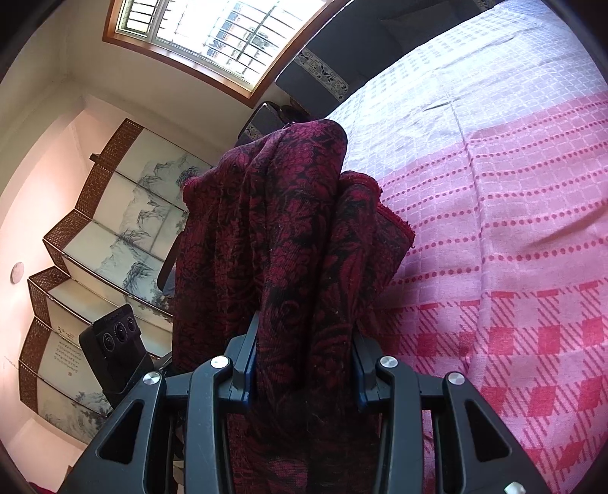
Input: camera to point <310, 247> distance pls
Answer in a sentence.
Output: I'd estimate 82 millimeters.
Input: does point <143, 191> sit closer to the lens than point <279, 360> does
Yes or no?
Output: No
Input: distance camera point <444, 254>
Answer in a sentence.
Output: It's about 135 millimeters away.
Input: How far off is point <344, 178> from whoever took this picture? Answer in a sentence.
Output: The depth is 90 millimeters.
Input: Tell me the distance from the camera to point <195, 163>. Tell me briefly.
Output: 1858 millimeters, roughly.
